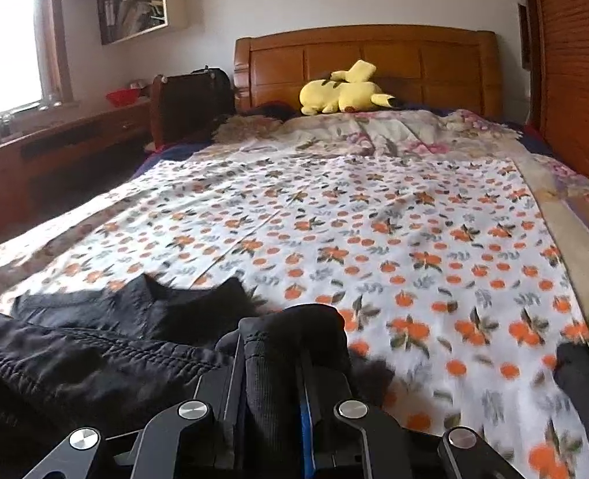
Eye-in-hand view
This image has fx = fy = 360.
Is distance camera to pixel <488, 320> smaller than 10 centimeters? no
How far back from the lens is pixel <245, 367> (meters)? 0.097 meters from the camera.
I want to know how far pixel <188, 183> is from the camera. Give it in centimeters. 88.2 centimeters from the camera.
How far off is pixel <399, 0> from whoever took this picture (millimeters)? About 1544 millimeters.
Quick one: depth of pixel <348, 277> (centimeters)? I'd estimate 45.8 centimeters.
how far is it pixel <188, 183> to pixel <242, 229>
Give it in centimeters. 32.7 centimeters
